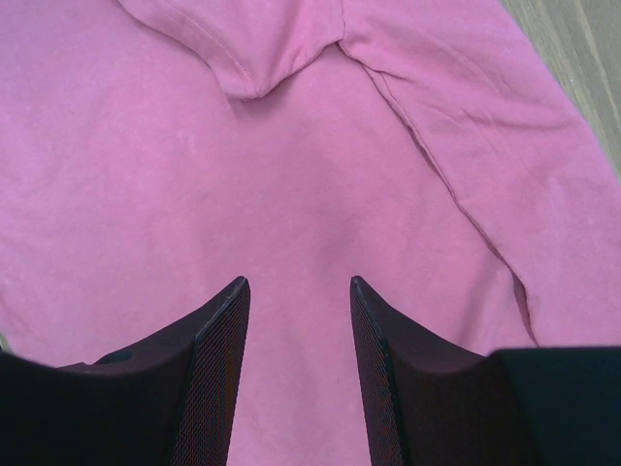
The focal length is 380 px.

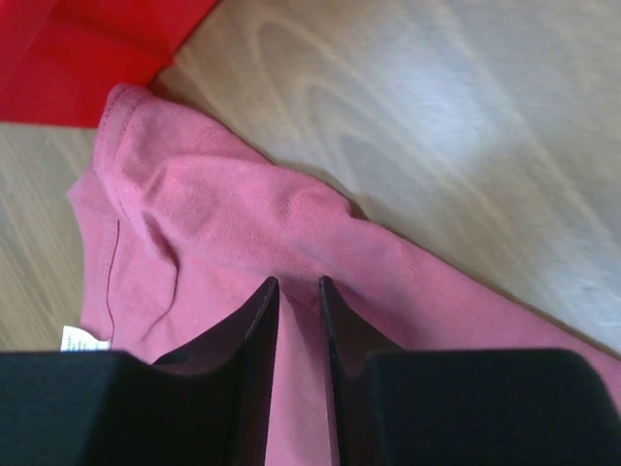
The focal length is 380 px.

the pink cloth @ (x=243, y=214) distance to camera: 15.4 cm.
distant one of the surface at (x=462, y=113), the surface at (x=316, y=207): The surface at (x=316, y=207).
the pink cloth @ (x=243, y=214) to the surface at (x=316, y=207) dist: 3.2 cm.
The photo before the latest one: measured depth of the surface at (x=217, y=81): 25.5 cm.
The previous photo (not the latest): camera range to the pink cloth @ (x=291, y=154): 25.2 cm.
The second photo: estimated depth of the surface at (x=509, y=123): 11.7 cm.
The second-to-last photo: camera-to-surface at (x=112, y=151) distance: 26.2 cm.
